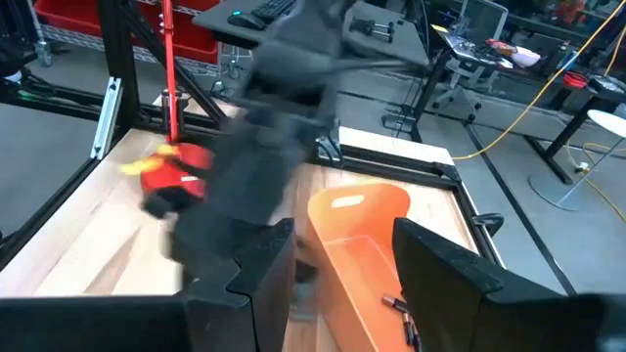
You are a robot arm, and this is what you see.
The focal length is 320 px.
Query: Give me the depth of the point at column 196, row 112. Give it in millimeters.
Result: 708 millimeters
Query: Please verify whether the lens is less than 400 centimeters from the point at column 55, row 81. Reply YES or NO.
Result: YES
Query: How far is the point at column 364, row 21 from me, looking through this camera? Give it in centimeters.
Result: 106.9 centimeters
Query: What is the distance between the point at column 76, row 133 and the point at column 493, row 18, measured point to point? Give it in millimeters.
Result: 3028 millimeters
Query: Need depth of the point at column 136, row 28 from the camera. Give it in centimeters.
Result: 52.3 centimeters
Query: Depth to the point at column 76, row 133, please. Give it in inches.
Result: 24.9 inches
